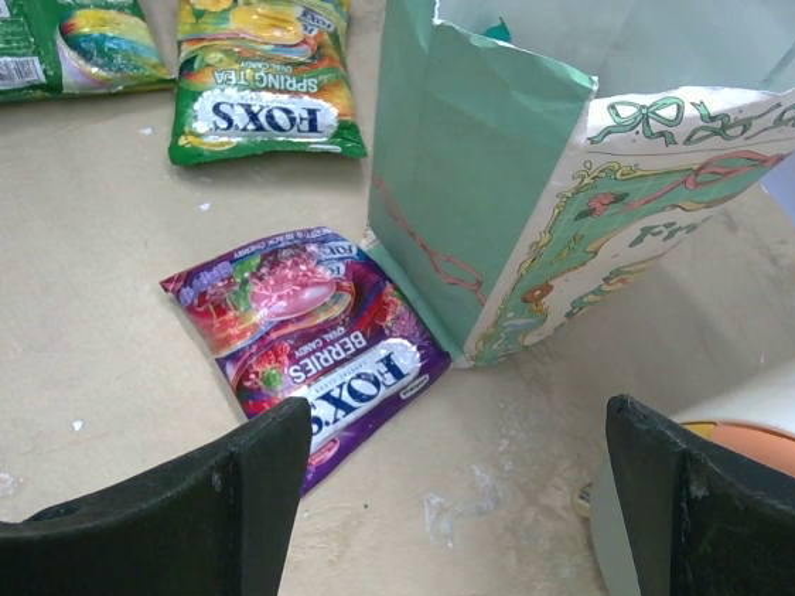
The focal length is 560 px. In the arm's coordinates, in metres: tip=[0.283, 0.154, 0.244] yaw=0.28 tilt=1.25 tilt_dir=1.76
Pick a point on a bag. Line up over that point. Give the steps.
Bag: at (535, 184)
Spot straight below the gripper: (366, 488)
Offset right in the image ~ 0.035 m
Offset up in the image ~ 0.092 m
Image right, in the arm's axes = (cos(yaw), sin(yaw)) = (cos(0.28), sin(0.28)) = (0.961, 0.276)
Image up, in the arm's axes = (-sin(yaw), cos(yaw)) = (-0.276, 0.961)
Move = offset right * image right + offset up * image up = 0.035 * (0.961, 0.276) + 0.092 * (-0.276, 0.961) = (0.008, 0.098) m
Goal = tip + move = (0.283, 0.154) + (0.008, 0.098) = (0.291, 0.252) m
Length of the move = sqrt(0.008**2 + 0.098**2) = 0.098 m
Lined up before moving (within 0.02 m)? 0.098 >= 0.02, so no
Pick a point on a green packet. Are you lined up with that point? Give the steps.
Green packet: at (61, 46)
Spot straight below the gripper: (366, 488)
Offset right in the image ~ -0.222 m
Offset up in the image ~ 0.277 m
Image right, in the arm's axes = (cos(yaw), sin(yaw)) = (cos(0.28), sin(0.28)) = (0.961, 0.276)
Image up, in the arm's axes = (-sin(yaw), cos(yaw)) = (-0.276, 0.961)
Move = offset right * image right + offset up * image up = -0.222 * (0.961, 0.276) + 0.277 * (-0.276, 0.961) = (-0.290, 0.205) m
Goal = tip + move = (0.283, 0.154) + (-0.290, 0.205) = (-0.007, 0.359) m
Length of the move = sqrt((-0.290)**2 + 0.205**2) = 0.355 m
Lined up (within 0.02 m)? 0.355 >= 0.02, so no
